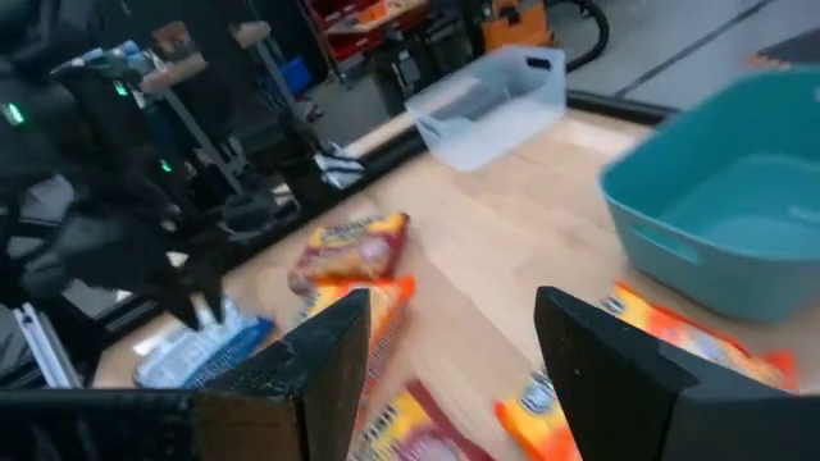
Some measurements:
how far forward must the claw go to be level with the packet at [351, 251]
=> 31.4 centimeters
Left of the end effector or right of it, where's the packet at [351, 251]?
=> left
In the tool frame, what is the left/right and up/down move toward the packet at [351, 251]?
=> 7.5 centimeters left / 12.0 centimeters down
